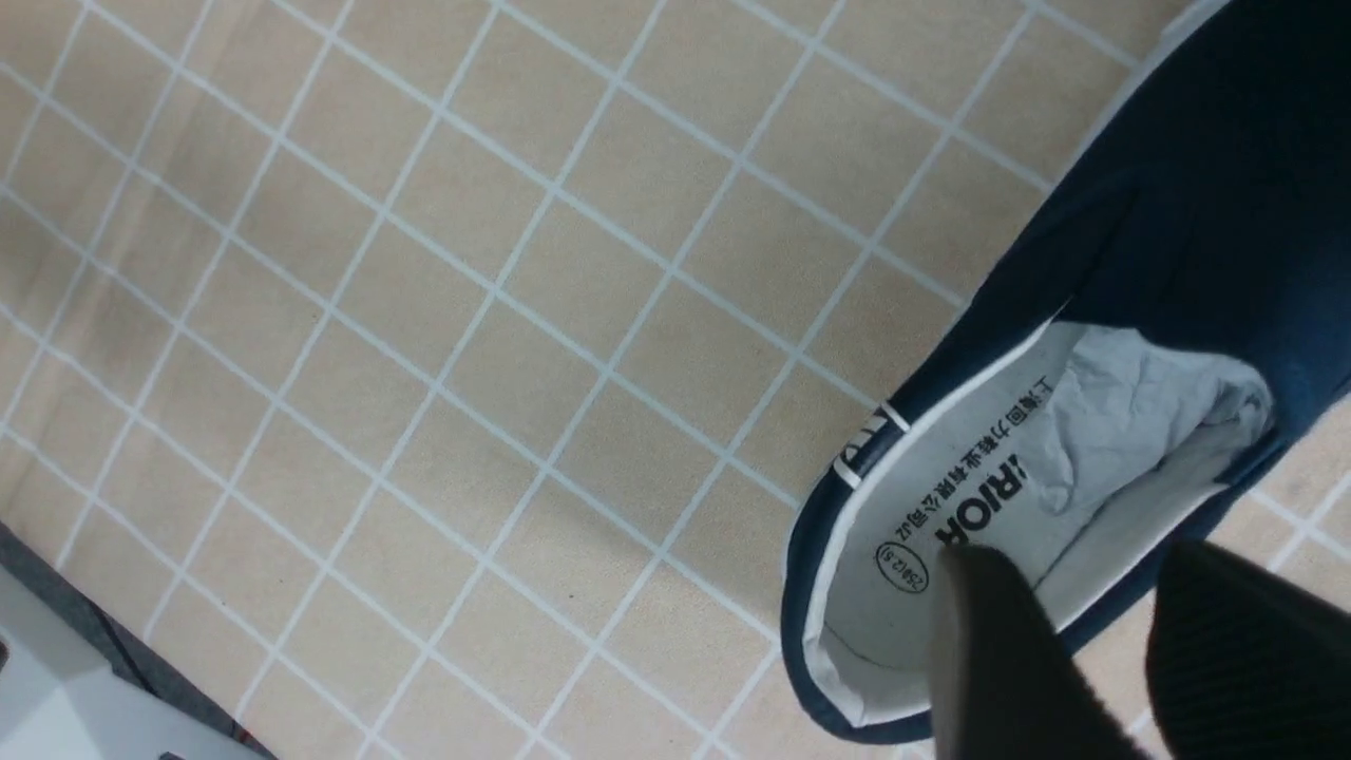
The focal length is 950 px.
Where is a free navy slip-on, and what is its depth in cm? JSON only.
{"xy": [1137, 365], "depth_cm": 23.9}
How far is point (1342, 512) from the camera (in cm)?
25.7
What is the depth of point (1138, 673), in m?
0.27
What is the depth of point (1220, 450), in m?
0.22
